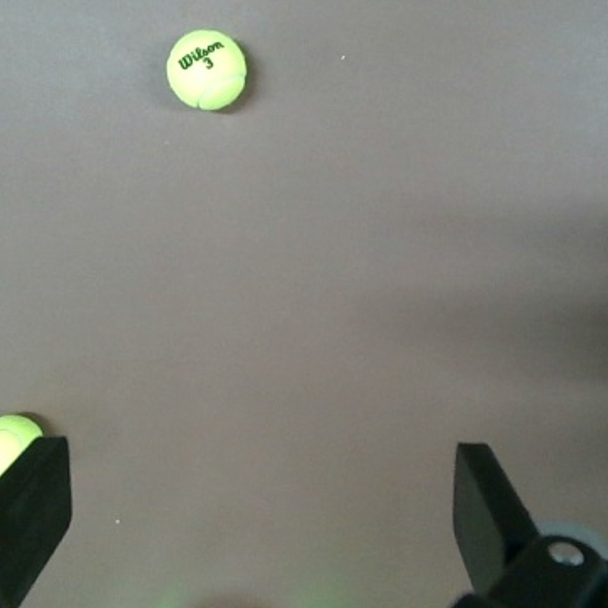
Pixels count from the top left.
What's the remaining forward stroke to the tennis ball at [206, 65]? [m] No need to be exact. 0.41 m
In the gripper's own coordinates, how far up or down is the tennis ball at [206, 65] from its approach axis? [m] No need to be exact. 0.17 m up
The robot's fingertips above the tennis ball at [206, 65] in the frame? no
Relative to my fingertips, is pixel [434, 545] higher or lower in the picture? lower
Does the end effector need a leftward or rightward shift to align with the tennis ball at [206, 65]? left
